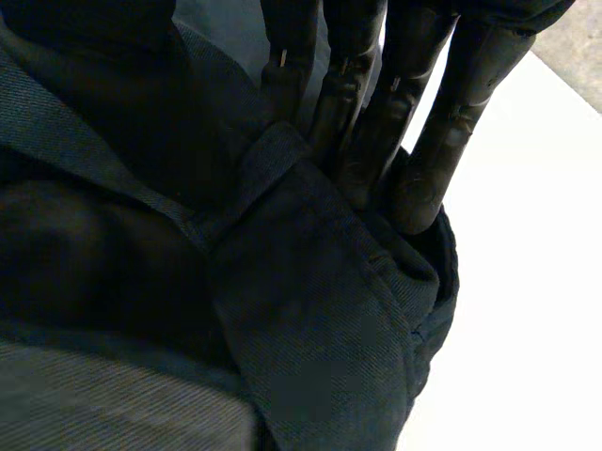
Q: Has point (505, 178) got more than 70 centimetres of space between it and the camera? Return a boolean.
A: False
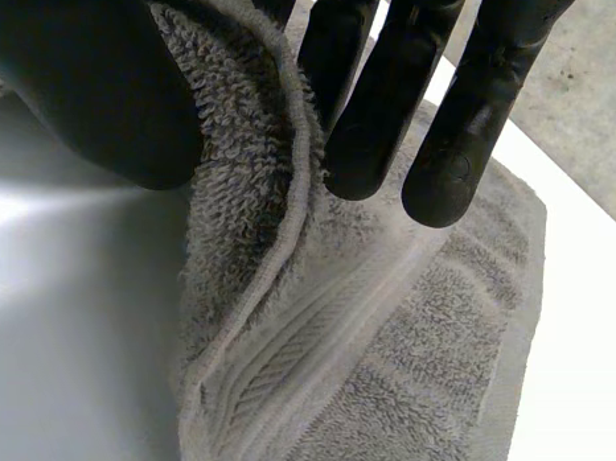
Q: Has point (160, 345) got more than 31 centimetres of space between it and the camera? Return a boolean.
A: False
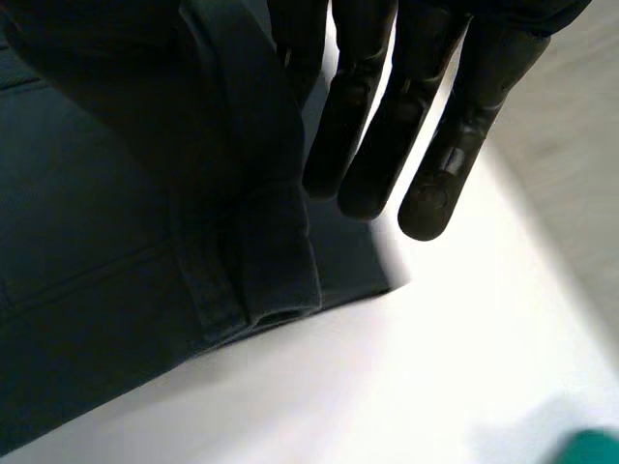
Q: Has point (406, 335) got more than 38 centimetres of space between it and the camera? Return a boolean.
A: False
